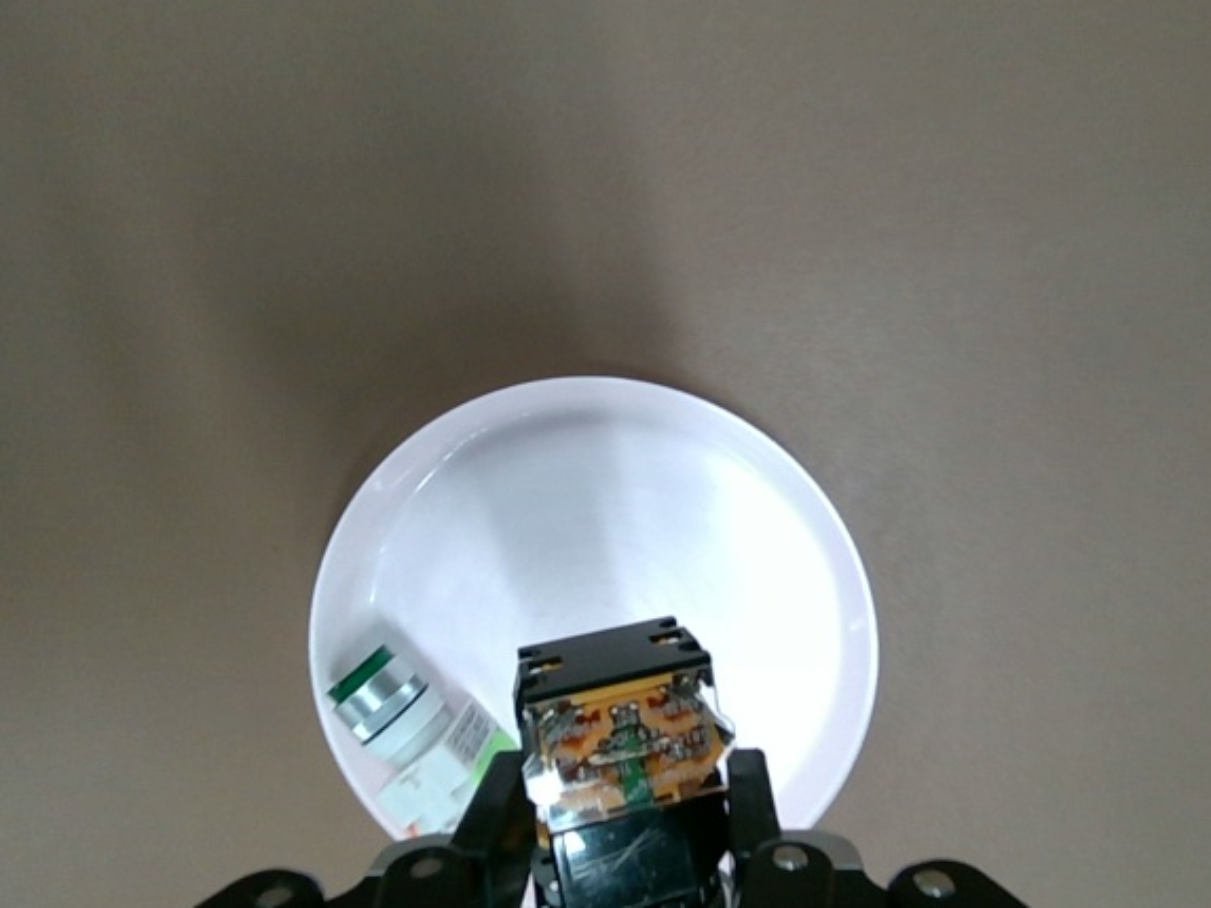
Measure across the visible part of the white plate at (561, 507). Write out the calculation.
Actual size ≈ 17.9 cm
Edge pixels: (311, 610), (868, 599)
Size in the image = √((868 - 311)² + (610 - 599)²) = 557 px
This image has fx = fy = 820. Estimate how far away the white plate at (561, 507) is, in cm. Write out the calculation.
Depth = focal length · actual size / size in the image = 820 · 17.9 / 557 = 26.4 cm
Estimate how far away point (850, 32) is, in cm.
25.0
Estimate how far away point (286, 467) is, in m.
0.271
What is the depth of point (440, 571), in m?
0.274
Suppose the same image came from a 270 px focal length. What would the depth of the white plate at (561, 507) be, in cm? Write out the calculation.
Depth = focal length · actual size / size in the image = 270 · 17.9 / 557 = 8.7 cm
